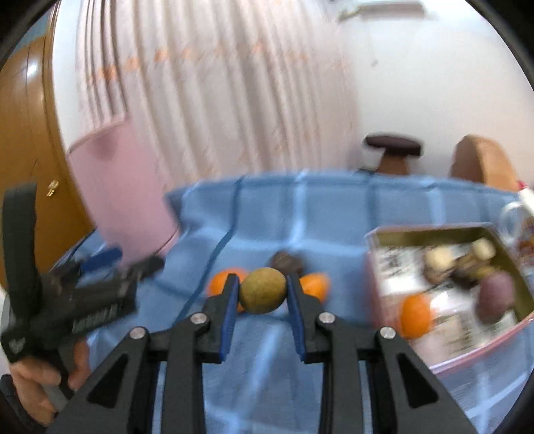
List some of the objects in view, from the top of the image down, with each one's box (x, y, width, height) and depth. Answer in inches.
1. brown stool: [364, 135, 59, 40], 62.0 in
2. dark brown object: [268, 250, 37, 27], 8.4 in
3. orange fruit: [207, 267, 41, 45], 7.4 in
4. orange fruit: [299, 273, 31, 30], 6.7 in
5. orange fruit: [399, 294, 34, 45], 4.5 in

